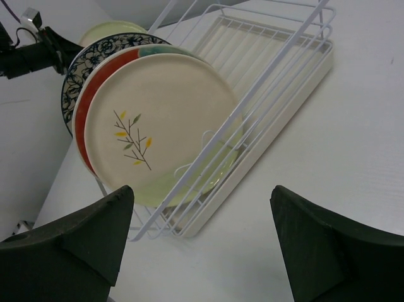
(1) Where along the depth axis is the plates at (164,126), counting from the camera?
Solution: roughly 0.323 m
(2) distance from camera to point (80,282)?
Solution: roughly 0.085 m
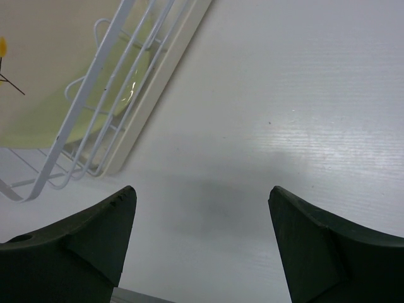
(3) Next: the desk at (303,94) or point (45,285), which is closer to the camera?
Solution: point (45,285)
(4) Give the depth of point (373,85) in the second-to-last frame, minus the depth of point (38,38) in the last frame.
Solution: 0.138 m
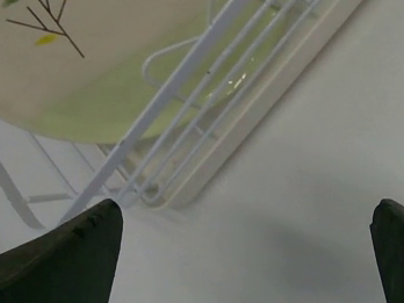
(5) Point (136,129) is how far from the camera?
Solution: roughly 0.221 m
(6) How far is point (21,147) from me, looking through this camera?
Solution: roughly 0.461 m
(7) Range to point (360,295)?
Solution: roughly 0.287 m
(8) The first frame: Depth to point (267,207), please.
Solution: roughly 0.361 m
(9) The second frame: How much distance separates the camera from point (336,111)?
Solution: roughly 0.262 m
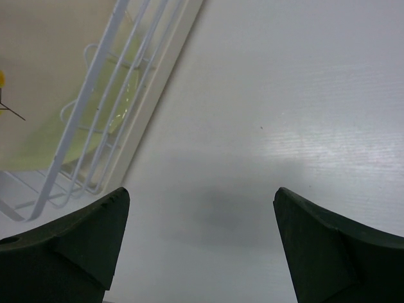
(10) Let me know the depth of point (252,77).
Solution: roughly 0.299 m
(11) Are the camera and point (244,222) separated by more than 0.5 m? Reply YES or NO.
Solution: NO
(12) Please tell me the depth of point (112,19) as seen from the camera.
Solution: roughly 0.197 m
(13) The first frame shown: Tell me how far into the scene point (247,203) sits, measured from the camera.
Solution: roughly 0.381 m
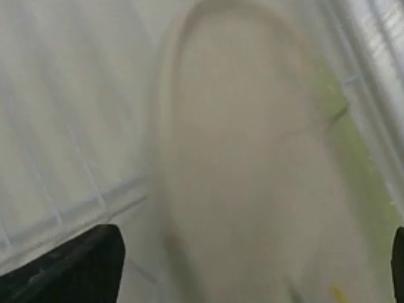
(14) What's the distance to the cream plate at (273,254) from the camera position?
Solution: roughly 0.184 m
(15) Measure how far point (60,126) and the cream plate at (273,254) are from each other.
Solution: roughly 0.220 m
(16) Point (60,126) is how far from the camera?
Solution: roughly 0.368 m
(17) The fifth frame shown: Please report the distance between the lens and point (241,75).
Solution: roughly 0.217 m
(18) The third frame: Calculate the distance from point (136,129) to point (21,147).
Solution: roughly 0.279 m
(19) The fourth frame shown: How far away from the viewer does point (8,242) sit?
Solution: roughly 0.073 m
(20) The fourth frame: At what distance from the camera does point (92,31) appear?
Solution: roughly 0.244 m
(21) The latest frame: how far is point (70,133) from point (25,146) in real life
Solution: roughly 0.030 m
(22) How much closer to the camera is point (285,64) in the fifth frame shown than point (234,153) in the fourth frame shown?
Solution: 0.041 m
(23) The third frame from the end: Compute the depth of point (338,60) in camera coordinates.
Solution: roughly 0.312 m
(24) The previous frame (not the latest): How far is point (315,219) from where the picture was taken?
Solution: roughly 0.093 m
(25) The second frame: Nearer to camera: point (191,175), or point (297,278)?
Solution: point (297,278)
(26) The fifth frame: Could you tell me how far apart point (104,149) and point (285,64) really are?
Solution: roughly 0.149 m
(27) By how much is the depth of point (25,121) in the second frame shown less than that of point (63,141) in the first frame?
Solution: 0.642 m
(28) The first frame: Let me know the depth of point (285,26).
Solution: roughly 0.454 m
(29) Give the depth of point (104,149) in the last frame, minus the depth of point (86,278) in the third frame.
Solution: 0.245 m
